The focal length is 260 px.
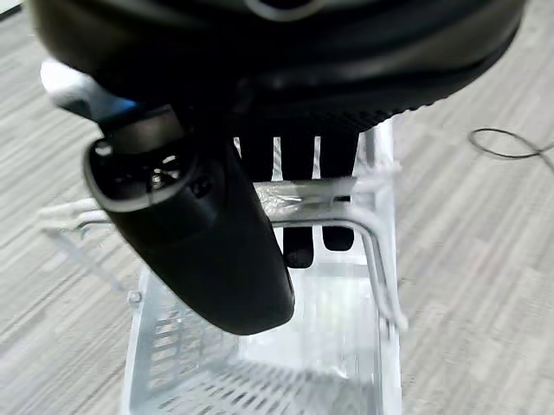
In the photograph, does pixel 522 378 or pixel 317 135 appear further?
pixel 522 378

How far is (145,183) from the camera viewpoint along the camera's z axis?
0.205 feet

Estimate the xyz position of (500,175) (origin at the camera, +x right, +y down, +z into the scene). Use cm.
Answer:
(60.5, -10.7, 70.1)

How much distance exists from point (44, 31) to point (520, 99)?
1196 mm

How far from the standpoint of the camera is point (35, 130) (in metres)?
1.136

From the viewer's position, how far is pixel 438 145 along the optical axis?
0.781m

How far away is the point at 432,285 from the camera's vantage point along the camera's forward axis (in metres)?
0.577

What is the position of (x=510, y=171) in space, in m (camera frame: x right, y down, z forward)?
(0.636, -0.119, 0.705)

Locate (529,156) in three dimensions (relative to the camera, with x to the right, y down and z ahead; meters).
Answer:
(0.707, -0.164, 0.722)

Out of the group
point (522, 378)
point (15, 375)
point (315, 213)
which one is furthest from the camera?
point (15, 375)

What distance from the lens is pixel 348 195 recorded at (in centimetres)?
10.0

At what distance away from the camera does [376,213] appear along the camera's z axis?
0.397 ft

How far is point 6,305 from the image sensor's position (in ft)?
2.322

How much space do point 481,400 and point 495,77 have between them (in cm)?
100.2

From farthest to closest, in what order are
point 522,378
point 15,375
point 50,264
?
point 50,264 → point 15,375 → point 522,378

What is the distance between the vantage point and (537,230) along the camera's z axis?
0.608m

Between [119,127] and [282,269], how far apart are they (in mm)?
62

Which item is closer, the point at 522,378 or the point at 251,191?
the point at 251,191

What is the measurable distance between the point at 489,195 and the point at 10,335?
128.7cm

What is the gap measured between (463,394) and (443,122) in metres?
0.741

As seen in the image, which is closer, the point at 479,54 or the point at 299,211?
the point at 479,54

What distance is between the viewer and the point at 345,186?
0.325 ft
